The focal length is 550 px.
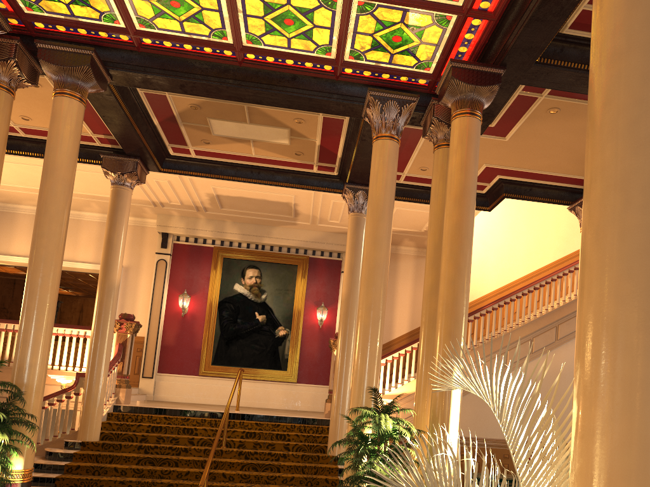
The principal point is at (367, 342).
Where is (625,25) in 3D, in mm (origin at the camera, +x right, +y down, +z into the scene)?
(640, -802, 1399)

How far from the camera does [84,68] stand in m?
6.58

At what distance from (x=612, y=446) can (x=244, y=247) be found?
1442 cm

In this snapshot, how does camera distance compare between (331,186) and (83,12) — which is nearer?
(83,12)

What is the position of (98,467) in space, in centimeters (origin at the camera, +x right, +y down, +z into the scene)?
(-421, 198, 867)

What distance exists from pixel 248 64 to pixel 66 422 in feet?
21.2

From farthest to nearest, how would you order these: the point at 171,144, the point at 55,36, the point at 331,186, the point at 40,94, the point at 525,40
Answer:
the point at 331,186 > the point at 171,144 > the point at 40,94 > the point at 55,36 > the point at 525,40

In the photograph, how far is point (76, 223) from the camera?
14543mm

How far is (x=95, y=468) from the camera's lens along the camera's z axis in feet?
28.4

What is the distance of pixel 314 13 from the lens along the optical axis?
6101mm

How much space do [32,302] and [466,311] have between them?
498cm

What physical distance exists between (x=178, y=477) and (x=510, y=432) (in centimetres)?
806

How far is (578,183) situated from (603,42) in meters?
9.53

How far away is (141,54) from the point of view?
698cm

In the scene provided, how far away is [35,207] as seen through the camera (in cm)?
1440

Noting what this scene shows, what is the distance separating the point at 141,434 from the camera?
31.8 ft

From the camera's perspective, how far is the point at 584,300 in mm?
1418

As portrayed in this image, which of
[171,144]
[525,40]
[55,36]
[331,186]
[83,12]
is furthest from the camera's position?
[331,186]

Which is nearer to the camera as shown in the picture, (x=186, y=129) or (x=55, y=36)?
(x=55, y=36)

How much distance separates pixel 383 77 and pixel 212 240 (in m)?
8.71

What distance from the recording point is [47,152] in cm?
655

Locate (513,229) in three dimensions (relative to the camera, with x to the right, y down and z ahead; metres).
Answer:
(4.20, -3.28, 16.18)
